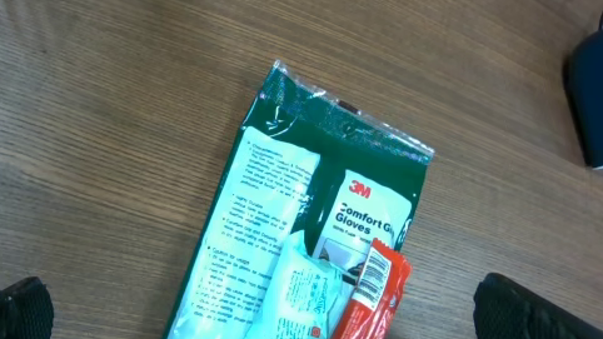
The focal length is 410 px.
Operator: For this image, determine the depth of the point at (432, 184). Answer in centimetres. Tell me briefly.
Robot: The camera is 31.8 cm from the point at (432, 184).
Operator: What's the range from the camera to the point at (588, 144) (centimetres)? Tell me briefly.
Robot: 38.3 cm from the camera.
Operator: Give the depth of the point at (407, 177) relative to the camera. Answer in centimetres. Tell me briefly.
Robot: 29.4 cm or so.
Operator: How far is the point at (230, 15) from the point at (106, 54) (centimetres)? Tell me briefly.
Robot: About 8.4 cm.
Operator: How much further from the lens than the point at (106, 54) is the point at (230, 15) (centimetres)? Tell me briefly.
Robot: 3.5 cm.
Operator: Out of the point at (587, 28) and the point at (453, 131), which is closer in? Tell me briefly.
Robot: The point at (453, 131) sits closer.
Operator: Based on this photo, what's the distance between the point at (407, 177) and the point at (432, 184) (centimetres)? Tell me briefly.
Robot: My estimate is 3.5 cm.
